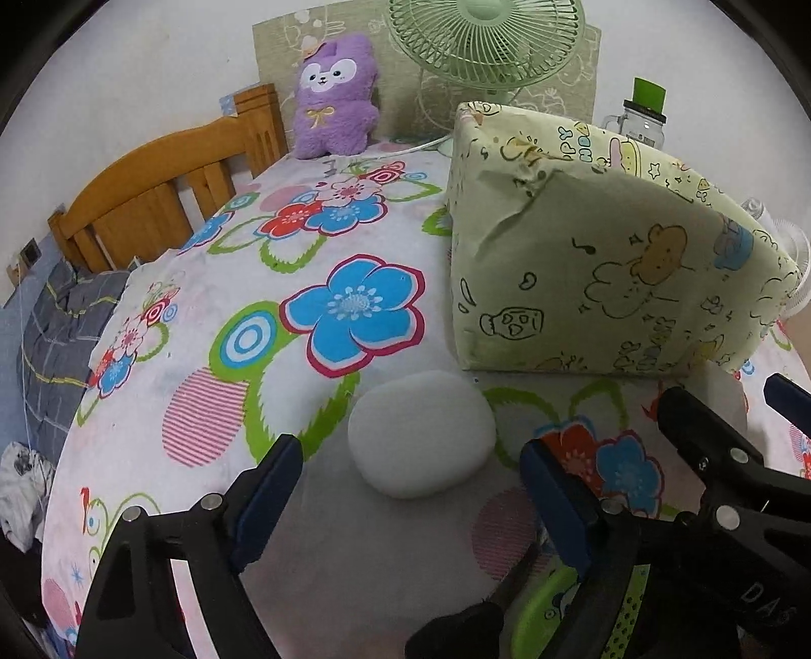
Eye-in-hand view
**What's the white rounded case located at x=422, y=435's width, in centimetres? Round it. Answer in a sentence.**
A gripper closing on the white rounded case located at x=422, y=435 needs an opening of about 5 centimetres.

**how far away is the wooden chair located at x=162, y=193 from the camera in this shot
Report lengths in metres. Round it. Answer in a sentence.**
The wooden chair located at x=162, y=193 lies at roughly 0.46 metres from the camera.

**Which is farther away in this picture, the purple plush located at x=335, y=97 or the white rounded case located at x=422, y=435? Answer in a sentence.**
Measured from the camera, the farther of the purple plush located at x=335, y=97 and the white rounded case located at x=422, y=435 is the purple plush.

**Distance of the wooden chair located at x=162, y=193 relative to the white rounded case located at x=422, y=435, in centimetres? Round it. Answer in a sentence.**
The wooden chair located at x=162, y=193 lies at a distance from the white rounded case located at x=422, y=435 of about 76 centimetres.

